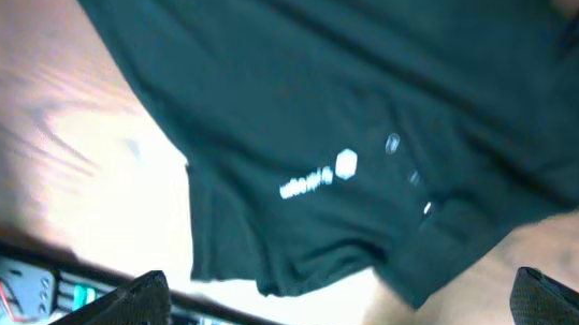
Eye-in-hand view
Question: Is the gripper going to be short of the small white logo located at (301, 186) even after moving 10 centimeters in the direction it points?
Answer: yes

Question: Find the left/right offset of the small white logo located at (301, 186) relative to the tips of the gripper. Answer in centimeters.
Answer: left by 4.1

Question: quick check: the black fabric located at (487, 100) left or right of the tool tip
Answer: right

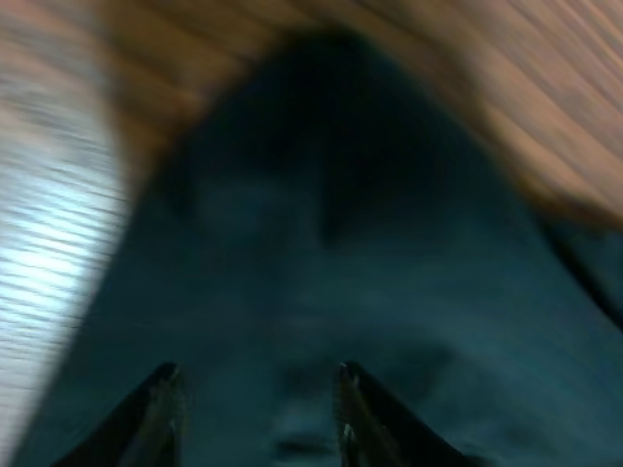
Question: Is the gripper going to be short of the fabric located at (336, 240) even after moving 9 centimeters in the direction it points?
Answer: no

Question: Find the left/right offset of the fabric relative to the tips of the gripper. Answer in centimeters.
Answer: right by 2.5

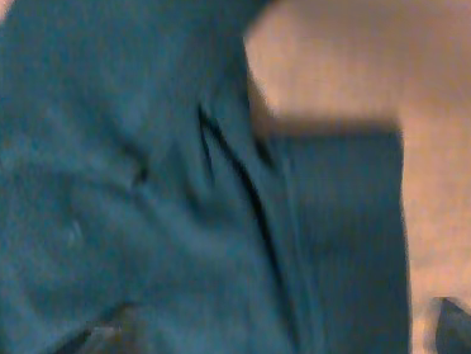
Question: Is the gripper going to be short of the fabric located at (89, 192) even after moving 20 centimeters in the direction it points?
Answer: no

Question: Find the left/right offset of the fabric located at (89, 192) relative to the tips of the gripper. Answer in centimeters.
Answer: left by 10.3

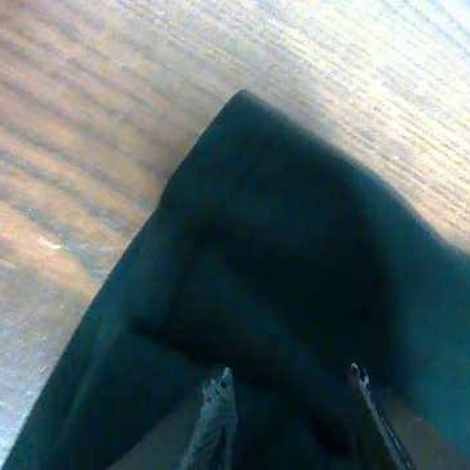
Question: Is the gripper going to be short of the fabric located at (286, 280) even after moving 3 centimeters in the direction it points?
Answer: yes

